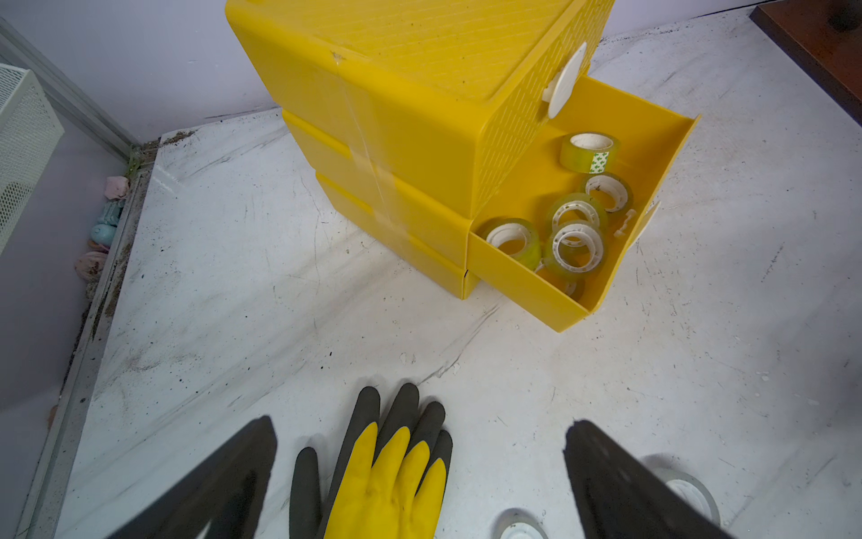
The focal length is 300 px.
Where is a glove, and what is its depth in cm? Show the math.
Pixel: (384, 500)
Endpoints: (296, 461), (450, 461)
Size in the image = 450 - 296 = 154 px
Actual size ≈ 13.6 cm
Depth = focal length × actual size / size in the image = 300 × 13.6 / 154 = 26.5 cm
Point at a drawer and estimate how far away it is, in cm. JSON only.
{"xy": [651, 131], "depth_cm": 26.4}
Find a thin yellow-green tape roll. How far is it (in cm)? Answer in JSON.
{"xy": [588, 150], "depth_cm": 26.8}
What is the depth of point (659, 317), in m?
0.312
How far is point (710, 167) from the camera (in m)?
0.380
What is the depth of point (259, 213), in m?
0.417
